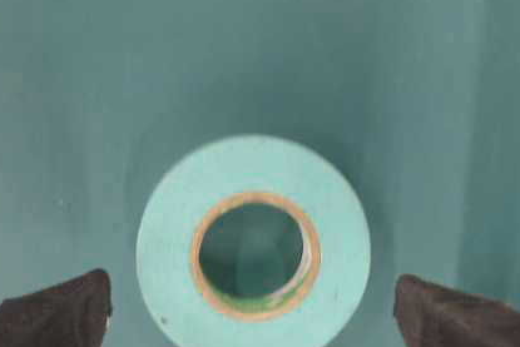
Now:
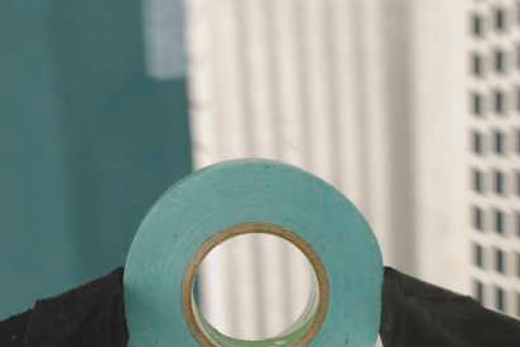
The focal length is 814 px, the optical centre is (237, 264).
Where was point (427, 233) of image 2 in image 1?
out of view
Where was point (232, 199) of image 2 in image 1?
moved
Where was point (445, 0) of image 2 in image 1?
out of view
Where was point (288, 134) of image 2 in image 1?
out of view
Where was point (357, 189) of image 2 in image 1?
out of view
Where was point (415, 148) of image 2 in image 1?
out of view
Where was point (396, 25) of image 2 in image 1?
out of view
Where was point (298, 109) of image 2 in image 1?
out of view
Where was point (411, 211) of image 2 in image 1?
out of view
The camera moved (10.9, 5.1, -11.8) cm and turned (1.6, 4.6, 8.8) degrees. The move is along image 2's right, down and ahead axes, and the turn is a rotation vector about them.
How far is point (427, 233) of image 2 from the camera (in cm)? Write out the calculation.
Match in image 1: out of view, so can't triangulate
Depth by eye ≈ 34.9 cm
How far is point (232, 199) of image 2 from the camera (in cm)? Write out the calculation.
Match in image 1: it moved, so can't triangulate
Depth by eye ≈ 15.3 cm
